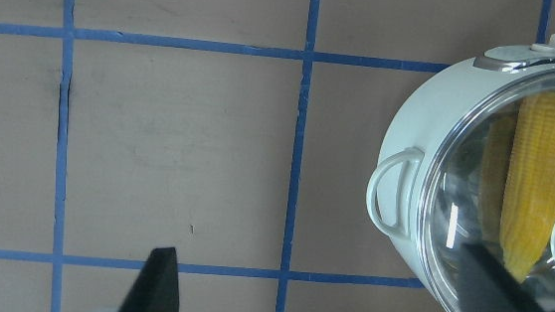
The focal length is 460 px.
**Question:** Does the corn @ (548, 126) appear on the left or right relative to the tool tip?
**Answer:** Pretty sure it's right.

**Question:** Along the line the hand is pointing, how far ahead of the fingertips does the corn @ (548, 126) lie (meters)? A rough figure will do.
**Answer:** Around 0.24 m forward.

